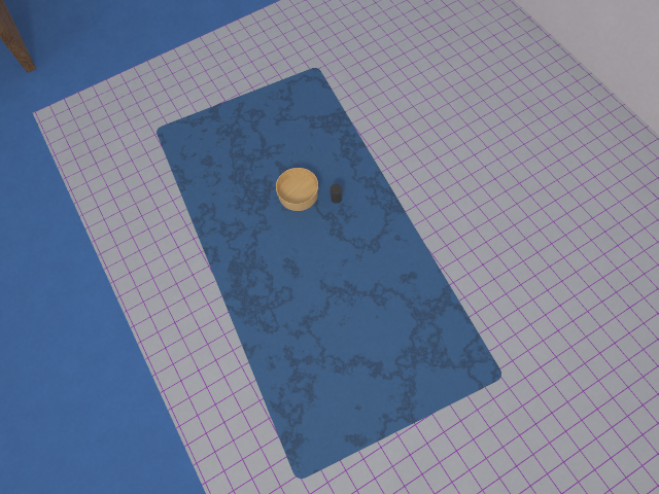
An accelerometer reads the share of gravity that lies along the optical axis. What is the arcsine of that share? Approximately 66°.
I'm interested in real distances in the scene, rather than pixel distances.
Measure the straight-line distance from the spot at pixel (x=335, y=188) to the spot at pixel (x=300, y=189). Approximately 60 mm.
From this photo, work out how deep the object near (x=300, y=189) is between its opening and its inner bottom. Approximately 19 mm.
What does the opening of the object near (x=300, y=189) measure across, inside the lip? Approximately 61 mm.
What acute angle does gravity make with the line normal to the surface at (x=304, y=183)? Approximately 1°.
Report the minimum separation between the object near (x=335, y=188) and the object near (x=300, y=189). Approximately 18 mm.
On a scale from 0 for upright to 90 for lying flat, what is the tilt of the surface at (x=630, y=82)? Approximately 0°.
